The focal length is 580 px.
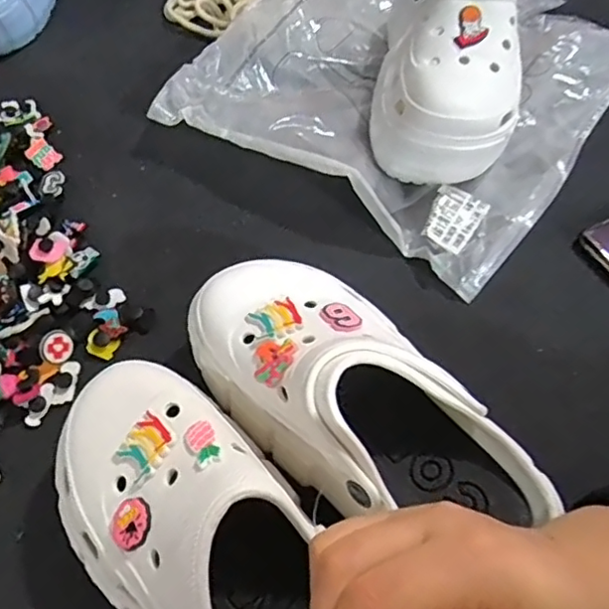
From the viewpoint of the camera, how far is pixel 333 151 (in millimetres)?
469

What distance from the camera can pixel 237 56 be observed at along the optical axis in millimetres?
523

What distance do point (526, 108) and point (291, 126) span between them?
0.203 meters

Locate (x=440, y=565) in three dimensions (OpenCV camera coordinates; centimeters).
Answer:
(4.3, 8.4, 19.6)

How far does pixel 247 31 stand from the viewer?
20.95 inches

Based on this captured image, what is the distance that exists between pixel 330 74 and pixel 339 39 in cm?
3.8

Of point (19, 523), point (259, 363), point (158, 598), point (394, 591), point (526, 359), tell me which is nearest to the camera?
point (394, 591)

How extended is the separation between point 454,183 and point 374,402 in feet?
0.714

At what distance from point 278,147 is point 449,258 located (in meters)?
0.158

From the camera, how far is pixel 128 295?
0.436 m

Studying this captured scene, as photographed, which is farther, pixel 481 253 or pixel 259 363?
pixel 481 253

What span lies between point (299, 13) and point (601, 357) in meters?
0.383

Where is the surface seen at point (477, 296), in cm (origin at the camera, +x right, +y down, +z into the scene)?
(12.6, -0.7, 43.8)

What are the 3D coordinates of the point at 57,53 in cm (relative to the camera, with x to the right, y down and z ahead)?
(-25.4, -25.9, 57.1)

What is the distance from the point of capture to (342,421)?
0.281 m

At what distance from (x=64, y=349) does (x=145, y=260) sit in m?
0.094

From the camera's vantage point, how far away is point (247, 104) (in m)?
0.510

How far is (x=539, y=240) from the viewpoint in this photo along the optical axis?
464 mm

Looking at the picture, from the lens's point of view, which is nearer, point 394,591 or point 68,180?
point 394,591

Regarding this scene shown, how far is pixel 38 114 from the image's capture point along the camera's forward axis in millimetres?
526

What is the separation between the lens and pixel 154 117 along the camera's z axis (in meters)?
0.488

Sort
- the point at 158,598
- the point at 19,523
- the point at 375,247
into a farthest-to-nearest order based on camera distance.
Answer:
1. the point at 375,247
2. the point at 19,523
3. the point at 158,598

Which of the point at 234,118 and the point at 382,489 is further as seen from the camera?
the point at 234,118
